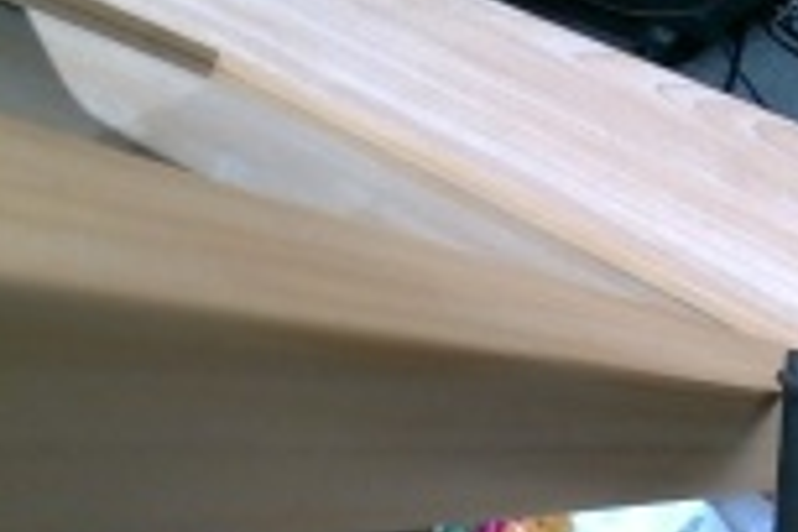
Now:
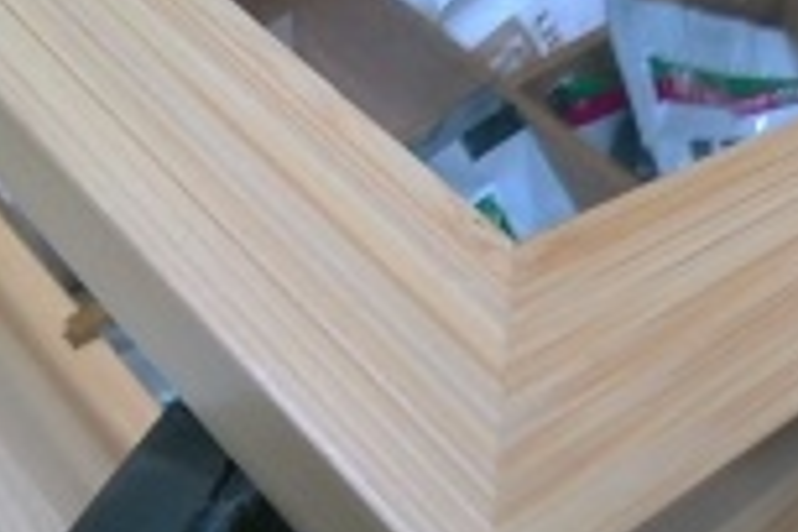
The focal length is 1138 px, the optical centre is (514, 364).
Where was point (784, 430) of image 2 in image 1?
moved
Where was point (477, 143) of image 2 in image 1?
out of view
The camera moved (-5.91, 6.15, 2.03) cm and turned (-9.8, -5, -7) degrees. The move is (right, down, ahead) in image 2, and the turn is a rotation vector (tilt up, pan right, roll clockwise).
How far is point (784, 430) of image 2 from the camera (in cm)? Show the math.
Match in image 1: it moved, so can't triangulate
Estimated depth ≈ 8.1 cm
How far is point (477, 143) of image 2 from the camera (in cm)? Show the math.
Match in image 1: out of view, so can't triangulate
Estimated depth ≈ 16.4 cm
